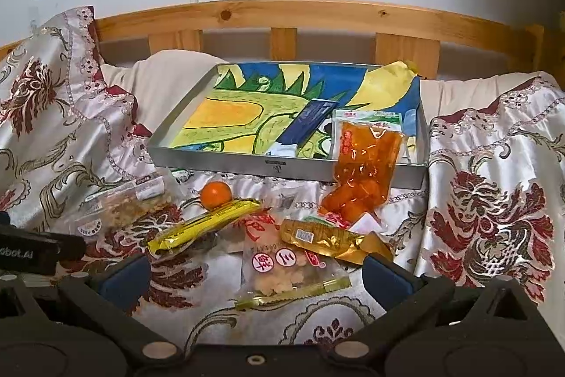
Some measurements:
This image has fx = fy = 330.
**How long is the orange snack bag at <368, 154> please? Round it.**
Approximately 10 cm

**nearer the camera? the metal tray or the satin floral bedspread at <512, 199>**
The satin floral bedspread

**For this image, determine the depth of the orange snack bag at <368, 154>. Round it.**
Approximately 31 cm

